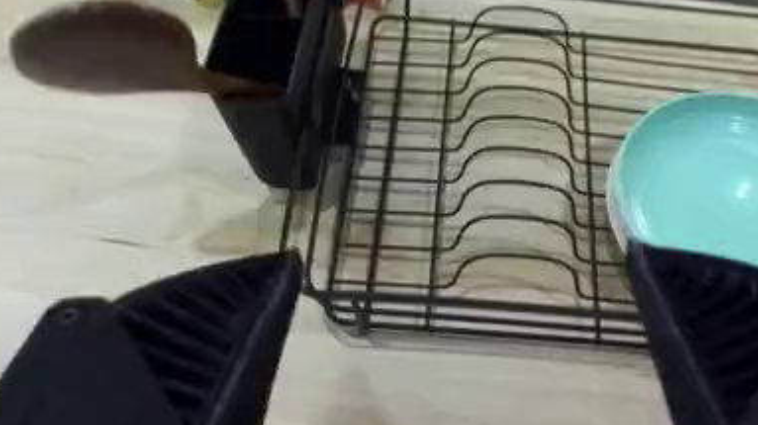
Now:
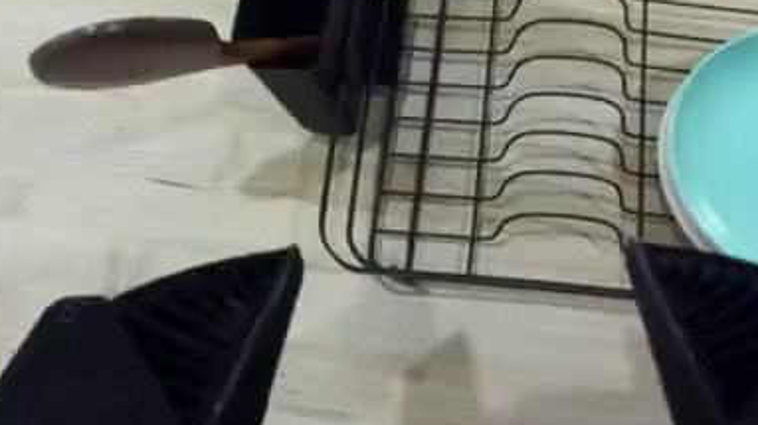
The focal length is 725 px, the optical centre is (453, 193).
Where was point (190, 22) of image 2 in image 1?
[168, 19]
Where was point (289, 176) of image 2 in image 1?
[245, 235]
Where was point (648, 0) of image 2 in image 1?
[587, 79]
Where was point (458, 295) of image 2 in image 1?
[415, 348]
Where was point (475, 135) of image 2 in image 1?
[432, 192]
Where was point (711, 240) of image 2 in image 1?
hidden
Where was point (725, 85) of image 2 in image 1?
[663, 141]
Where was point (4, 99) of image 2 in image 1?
out of view
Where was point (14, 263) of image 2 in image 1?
out of view
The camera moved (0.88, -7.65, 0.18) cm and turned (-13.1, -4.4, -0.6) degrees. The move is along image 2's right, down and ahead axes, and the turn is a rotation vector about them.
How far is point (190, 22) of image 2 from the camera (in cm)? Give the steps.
In image 1: (168, 19)
Lens distortion: small
Without the rotation = (168, 19) rotated by (13.1, 4.4, 0.6) degrees = (212, -165)
Parallax in y = -165 - 22 = -187 px
Pixels from centre = -165 - 193 = -358 px
Depth = (focal length · move down - pixels from centre · move ahead) / parallax = (725 · (-7.65) - (-358) · 0.18) / (-187) = (-5546.25 - (-64.44)) / (-187) = -5481.81 / (-187) = 29.3 cm
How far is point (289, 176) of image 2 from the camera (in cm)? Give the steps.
In image 1: (245, 235)
Lens distortion: small
Without the rotation = (245, 235) rotated by (13.1, 4.4, 0.6) degrees = (302, 67)
Parallax in y = 67 - 176 = -109 px
Pixels from centre = 67 - 193 = -126 px
Depth = (focal length · move down - pixels from centre · move ahead) / parallax = (725 · (-7.65) - (-126) · 0.18) / (-109) = (-5546.25 - (-22.68)) / (-109) = -5523.57 / (-109) = 50.7 cm
